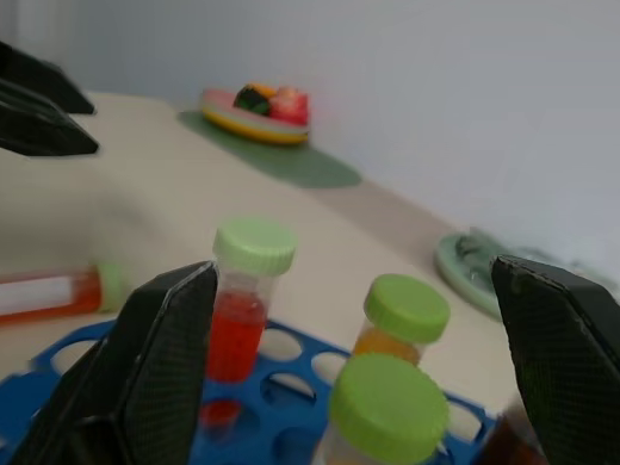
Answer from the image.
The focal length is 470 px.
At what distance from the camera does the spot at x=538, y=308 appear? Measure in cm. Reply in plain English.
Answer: From where the picture was taken, the spot at x=538, y=308 is about 8.1 cm away.
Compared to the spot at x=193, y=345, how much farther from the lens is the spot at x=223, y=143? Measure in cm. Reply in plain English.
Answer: The range offset of the spot at x=223, y=143 beyond the spot at x=193, y=345 is 68.2 cm.
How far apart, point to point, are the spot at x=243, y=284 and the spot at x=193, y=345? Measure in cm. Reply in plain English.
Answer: distance from the spot at x=243, y=284 to the spot at x=193, y=345 is roughly 11.8 cm
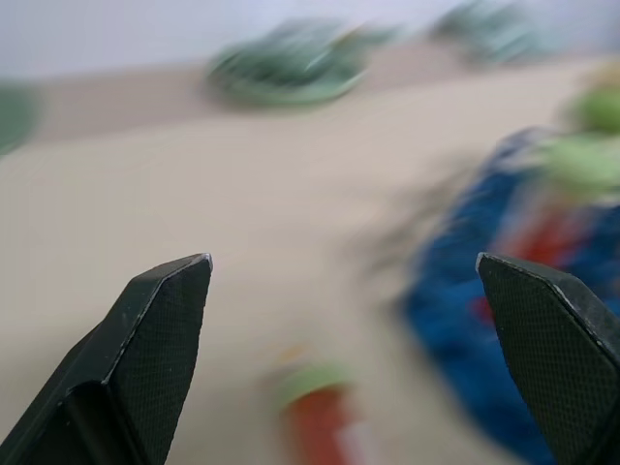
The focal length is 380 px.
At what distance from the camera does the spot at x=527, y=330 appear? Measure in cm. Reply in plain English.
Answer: From where the picture was taken, the spot at x=527, y=330 is about 7.9 cm away.
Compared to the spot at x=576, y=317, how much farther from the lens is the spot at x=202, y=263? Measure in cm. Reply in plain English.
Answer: The range offset of the spot at x=202, y=263 beyond the spot at x=576, y=317 is 2.9 cm.
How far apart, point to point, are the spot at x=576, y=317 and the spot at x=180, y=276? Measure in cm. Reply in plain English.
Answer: distance from the spot at x=576, y=317 to the spot at x=180, y=276 is roughly 7.5 cm
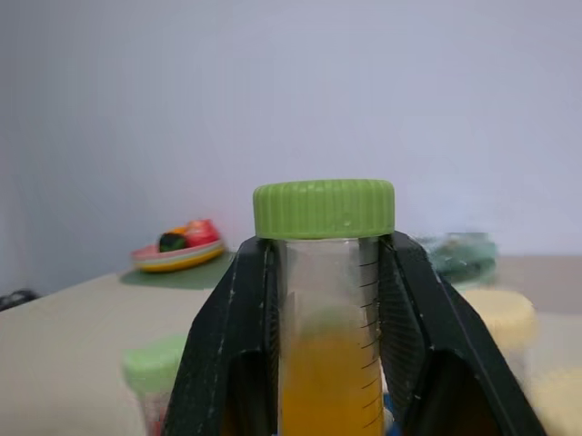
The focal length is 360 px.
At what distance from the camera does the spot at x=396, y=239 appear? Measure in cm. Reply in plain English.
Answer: From where the picture was taken, the spot at x=396, y=239 is about 8.5 cm away.
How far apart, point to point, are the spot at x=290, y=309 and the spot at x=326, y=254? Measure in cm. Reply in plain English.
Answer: distance from the spot at x=290, y=309 to the spot at x=326, y=254 is roughly 1.6 cm
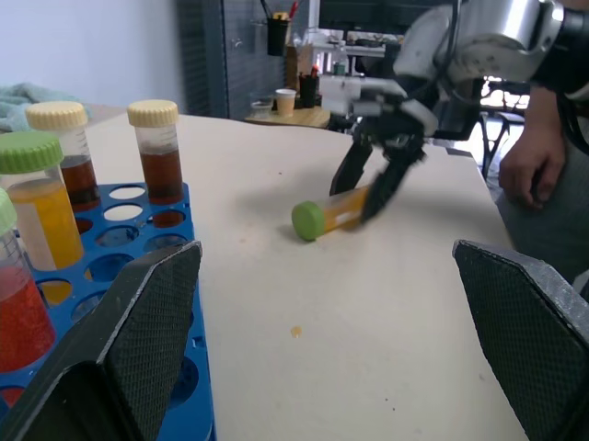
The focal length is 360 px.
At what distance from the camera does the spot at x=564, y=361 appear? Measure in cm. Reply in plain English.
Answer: From where the picture was taken, the spot at x=564, y=361 is about 6.1 cm away.
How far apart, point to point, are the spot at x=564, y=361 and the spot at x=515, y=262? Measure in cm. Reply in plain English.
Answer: distance from the spot at x=564, y=361 to the spot at x=515, y=262 is roughly 2.1 cm
